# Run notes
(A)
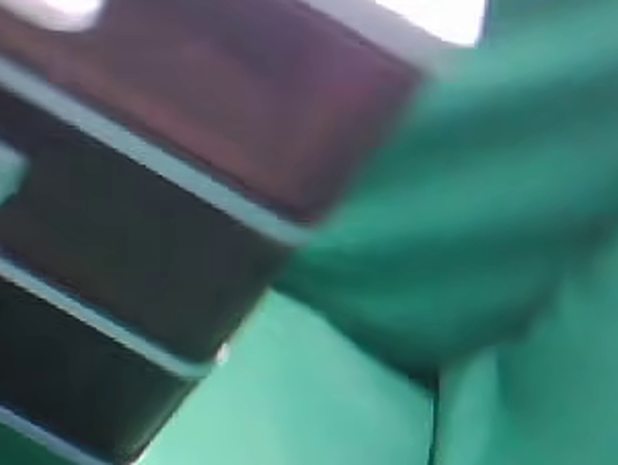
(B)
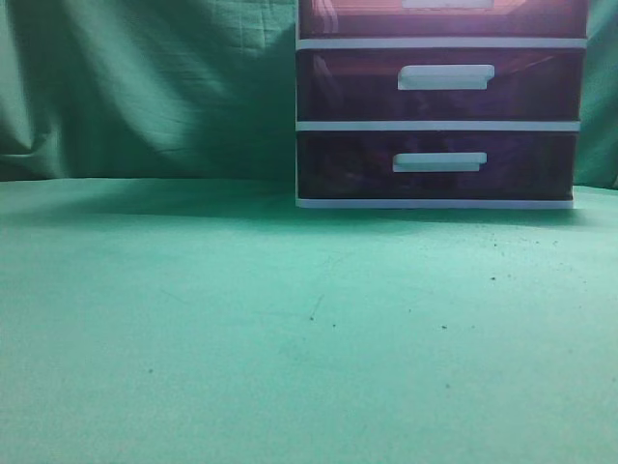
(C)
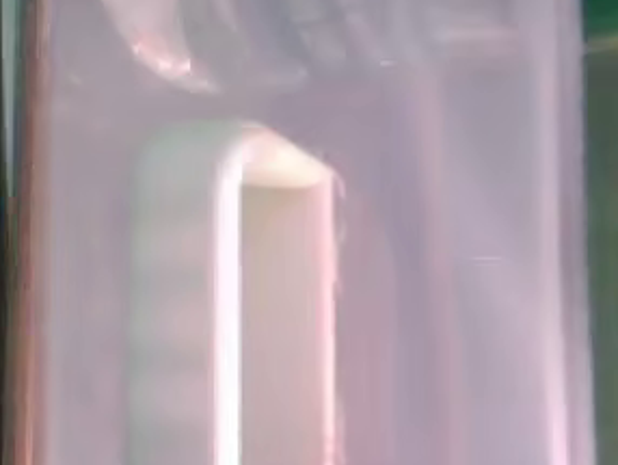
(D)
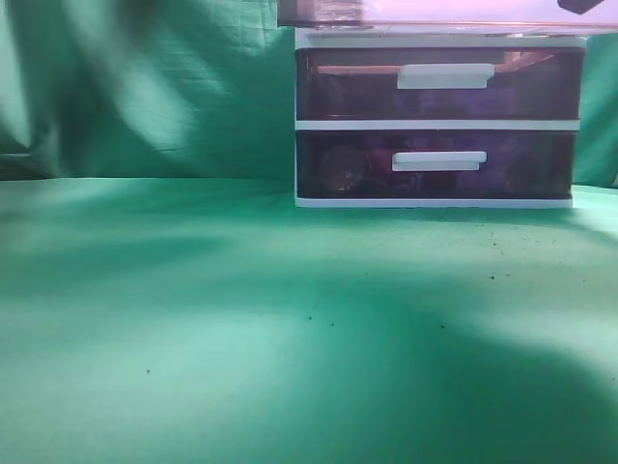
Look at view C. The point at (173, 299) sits 105 millimeters from the camera.
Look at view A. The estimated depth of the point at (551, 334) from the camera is 675 millimeters.
